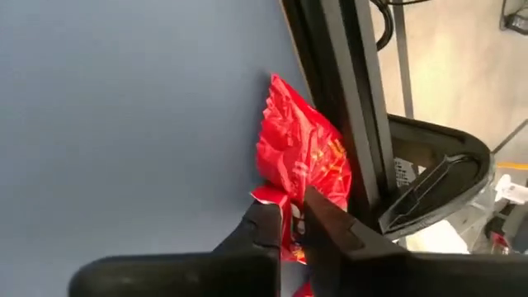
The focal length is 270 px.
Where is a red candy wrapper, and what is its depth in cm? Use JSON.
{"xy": [301, 153], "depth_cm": 9.2}
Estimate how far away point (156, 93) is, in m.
0.08
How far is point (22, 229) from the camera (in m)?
0.07
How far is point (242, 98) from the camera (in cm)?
9.2
